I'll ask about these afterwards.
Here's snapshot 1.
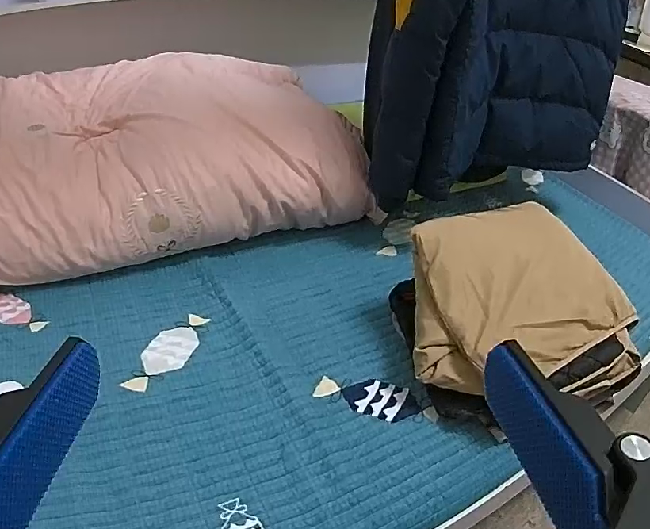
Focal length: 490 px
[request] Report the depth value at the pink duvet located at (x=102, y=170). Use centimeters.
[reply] 66.8 centimetres
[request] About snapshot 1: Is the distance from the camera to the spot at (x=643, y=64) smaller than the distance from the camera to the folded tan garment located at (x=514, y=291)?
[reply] no
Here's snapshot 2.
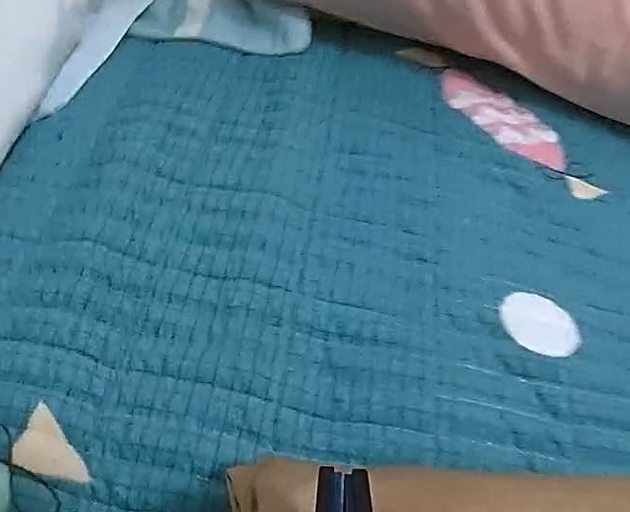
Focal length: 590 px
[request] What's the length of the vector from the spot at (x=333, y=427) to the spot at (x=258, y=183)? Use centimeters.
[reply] 13.2 centimetres
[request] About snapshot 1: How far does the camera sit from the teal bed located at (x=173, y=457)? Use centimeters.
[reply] 49.3 centimetres
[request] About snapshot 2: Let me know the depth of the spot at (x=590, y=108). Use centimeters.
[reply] 37.7 centimetres
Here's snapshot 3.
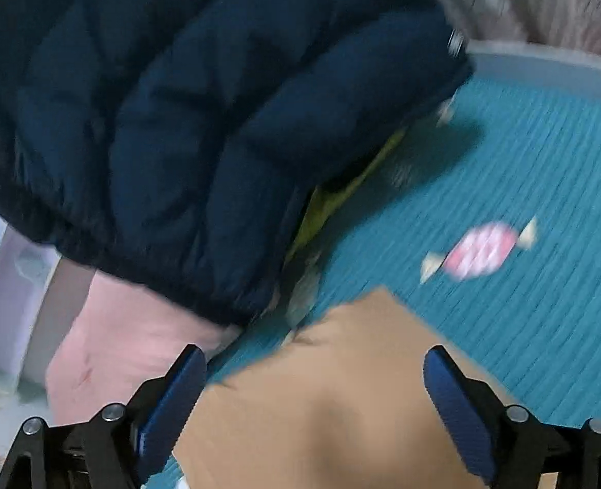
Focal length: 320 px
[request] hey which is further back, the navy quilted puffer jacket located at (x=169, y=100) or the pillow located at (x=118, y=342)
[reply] the pillow
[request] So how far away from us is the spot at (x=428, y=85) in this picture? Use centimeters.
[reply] 31.1 centimetres
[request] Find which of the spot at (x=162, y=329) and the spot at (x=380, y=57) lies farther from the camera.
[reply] the spot at (x=162, y=329)
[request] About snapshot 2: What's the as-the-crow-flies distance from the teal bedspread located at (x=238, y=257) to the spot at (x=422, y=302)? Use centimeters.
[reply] 8.3 centimetres
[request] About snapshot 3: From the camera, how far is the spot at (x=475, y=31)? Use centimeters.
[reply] 42.2 centimetres
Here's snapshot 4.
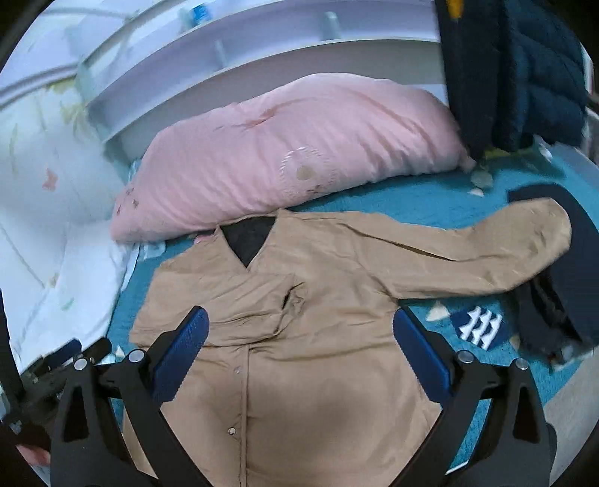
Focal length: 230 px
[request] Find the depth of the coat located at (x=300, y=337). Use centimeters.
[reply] 28.8 centimetres
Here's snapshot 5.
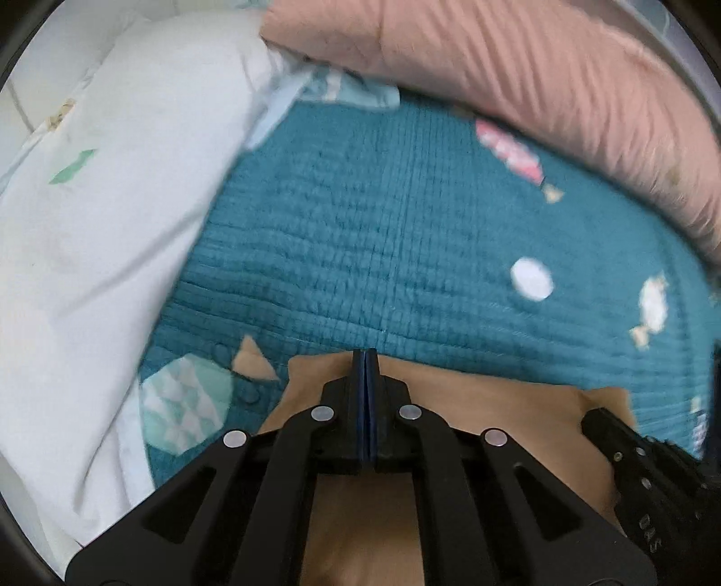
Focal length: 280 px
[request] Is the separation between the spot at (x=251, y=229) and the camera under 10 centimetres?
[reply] no
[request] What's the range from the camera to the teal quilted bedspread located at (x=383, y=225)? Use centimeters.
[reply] 20.4 centimetres
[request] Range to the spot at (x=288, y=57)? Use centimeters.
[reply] 22.4 centimetres
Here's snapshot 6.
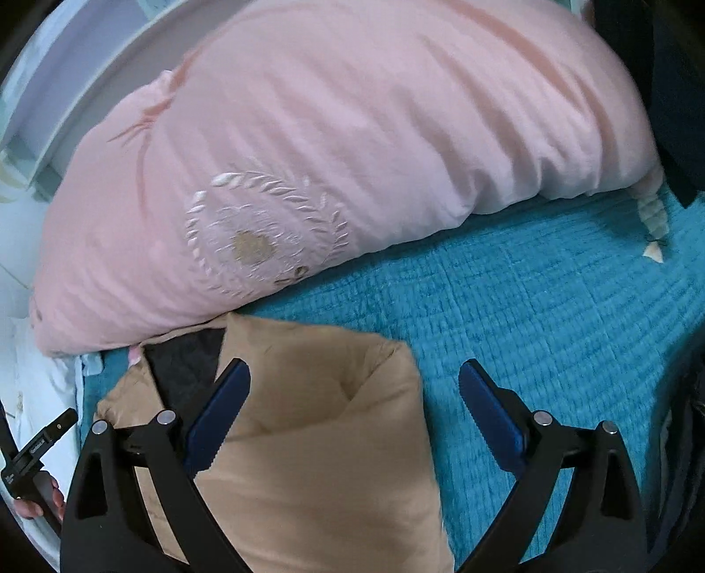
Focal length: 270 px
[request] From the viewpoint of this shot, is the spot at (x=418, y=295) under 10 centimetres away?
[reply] no
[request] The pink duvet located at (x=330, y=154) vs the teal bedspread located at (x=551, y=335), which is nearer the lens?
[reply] the pink duvet
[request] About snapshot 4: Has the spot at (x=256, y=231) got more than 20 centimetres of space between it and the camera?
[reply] yes
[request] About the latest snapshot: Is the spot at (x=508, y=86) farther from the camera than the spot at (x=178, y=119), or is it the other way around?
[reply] the spot at (x=178, y=119)
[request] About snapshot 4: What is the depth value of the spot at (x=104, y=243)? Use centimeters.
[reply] 49.5 centimetres
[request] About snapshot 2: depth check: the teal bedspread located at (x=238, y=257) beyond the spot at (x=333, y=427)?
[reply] yes
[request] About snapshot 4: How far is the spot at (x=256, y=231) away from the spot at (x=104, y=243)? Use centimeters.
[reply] 47.8 centimetres
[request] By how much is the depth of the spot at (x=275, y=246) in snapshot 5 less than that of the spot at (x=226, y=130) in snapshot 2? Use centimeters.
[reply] 12.1 centimetres
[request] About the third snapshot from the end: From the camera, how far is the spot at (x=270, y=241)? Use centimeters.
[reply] 44.5 centimetres
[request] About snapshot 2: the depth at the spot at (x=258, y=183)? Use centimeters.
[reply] 29.0 centimetres
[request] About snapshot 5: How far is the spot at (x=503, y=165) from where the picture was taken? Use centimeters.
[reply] 24.3 centimetres
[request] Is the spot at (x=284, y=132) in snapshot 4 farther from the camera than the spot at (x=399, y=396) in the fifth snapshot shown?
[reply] yes
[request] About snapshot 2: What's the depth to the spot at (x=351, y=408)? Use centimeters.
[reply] 21.6 centimetres
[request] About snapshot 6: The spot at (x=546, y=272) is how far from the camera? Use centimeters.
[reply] 19.0 centimetres
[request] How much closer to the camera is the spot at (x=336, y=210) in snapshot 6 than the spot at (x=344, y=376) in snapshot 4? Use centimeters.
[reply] 7.2 centimetres
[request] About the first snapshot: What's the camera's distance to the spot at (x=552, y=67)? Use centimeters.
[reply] 77.2 centimetres
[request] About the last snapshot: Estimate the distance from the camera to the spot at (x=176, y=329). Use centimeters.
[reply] 24.6 centimetres
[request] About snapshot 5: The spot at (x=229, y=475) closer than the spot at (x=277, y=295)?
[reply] yes
